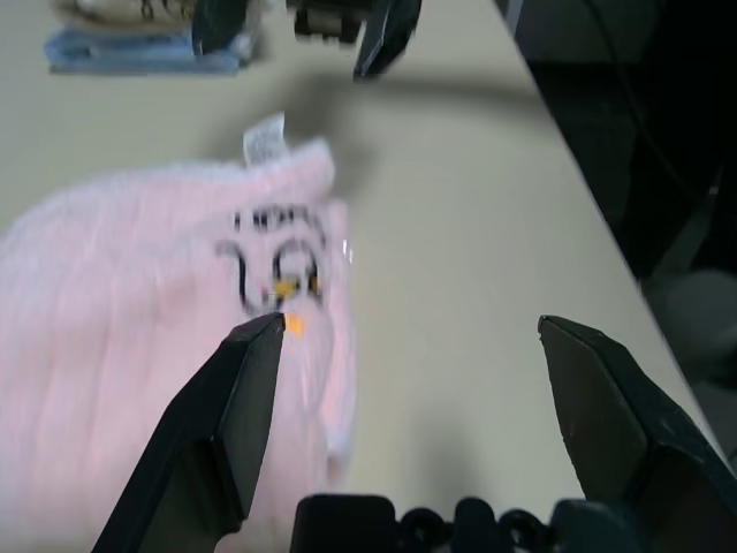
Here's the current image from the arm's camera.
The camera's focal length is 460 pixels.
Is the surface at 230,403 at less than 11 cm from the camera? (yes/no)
yes
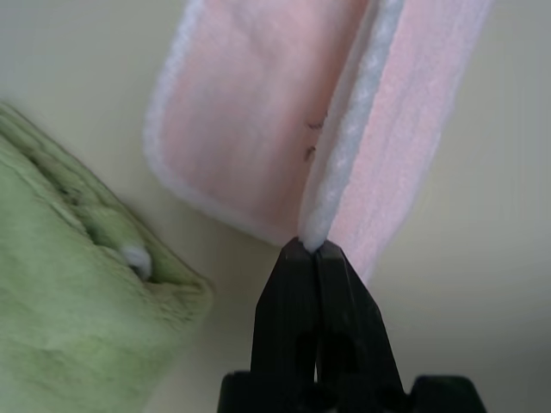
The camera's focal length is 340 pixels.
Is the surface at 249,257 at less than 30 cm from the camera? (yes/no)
yes
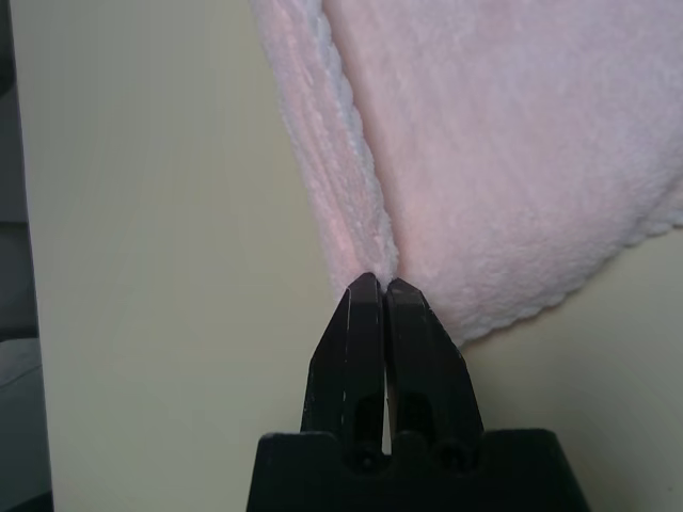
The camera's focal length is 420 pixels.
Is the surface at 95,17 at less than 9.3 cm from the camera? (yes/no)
no
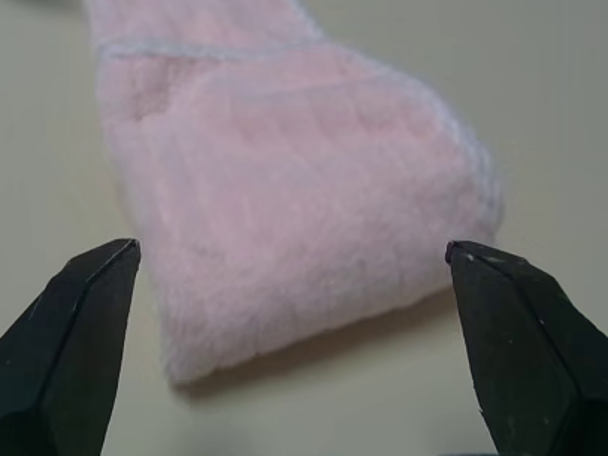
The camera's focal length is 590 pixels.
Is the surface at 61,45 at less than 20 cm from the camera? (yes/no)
no
